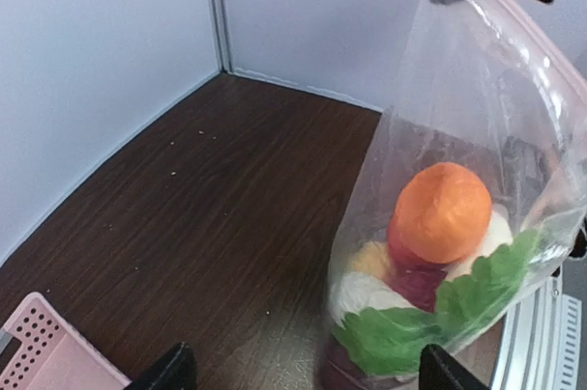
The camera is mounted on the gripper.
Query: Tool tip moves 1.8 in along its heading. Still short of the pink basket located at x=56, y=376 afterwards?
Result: Yes.
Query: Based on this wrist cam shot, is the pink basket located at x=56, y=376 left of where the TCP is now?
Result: Yes.
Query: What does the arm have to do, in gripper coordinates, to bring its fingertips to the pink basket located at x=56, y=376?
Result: 12.1 in to the left; 9.1 in down; 3.7 in forward.
